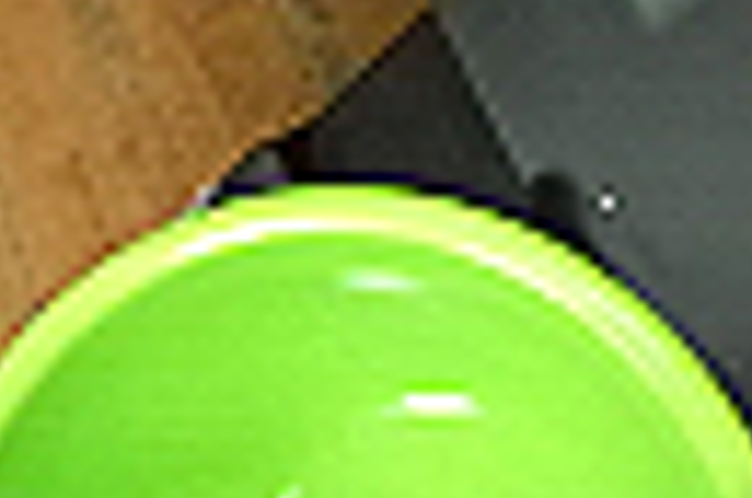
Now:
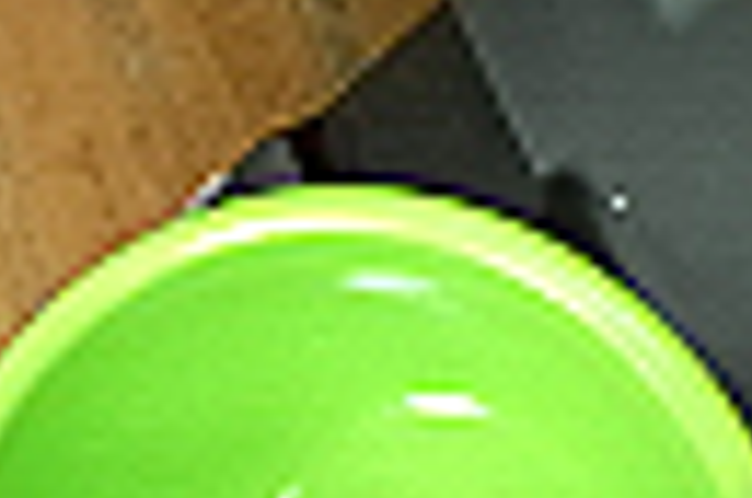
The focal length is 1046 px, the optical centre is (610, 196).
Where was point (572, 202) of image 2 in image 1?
[560, 203]
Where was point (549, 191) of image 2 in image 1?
[538, 192]
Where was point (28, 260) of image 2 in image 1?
[17, 275]
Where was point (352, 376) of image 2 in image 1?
[352, 368]
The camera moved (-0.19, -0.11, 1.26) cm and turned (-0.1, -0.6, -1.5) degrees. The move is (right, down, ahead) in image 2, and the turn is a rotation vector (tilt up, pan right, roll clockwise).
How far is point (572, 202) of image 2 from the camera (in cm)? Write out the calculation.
In image 1: (560, 203)
Lens distortion: small
With the camera's turn undone = (560, 203) rotated by (0.1, 0.6, 1.5) degrees = (571, 200)
Shift in y = 200 - 202 = -2 px, too small to triangulate
Depth ≈ 67.8 cm
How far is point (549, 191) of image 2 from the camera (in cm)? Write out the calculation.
In image 1: (538, 192)
Lens distortion: small
With the camera's turn undone = (538, 192) rotated by (0.1, 0.6, 1.5) degrees = (549, 188)
Shift in y = 188 - 191 = -3 px, too small to triangulate
Depth ≈ 68.5 cm
